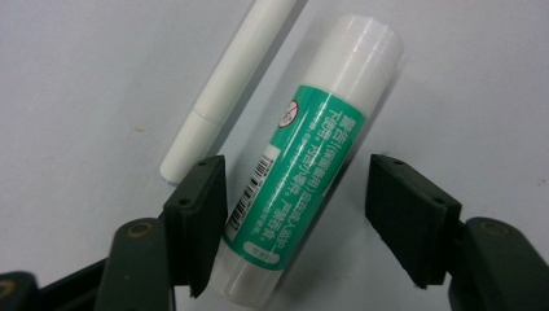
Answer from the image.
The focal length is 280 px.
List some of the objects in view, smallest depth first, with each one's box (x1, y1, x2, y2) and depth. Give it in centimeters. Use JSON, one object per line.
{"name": "green glue stick", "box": [210, 16, 403, 307], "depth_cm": 8.4}
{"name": "white marker pen", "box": [161, 0, 297, 183], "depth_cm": 10.3}

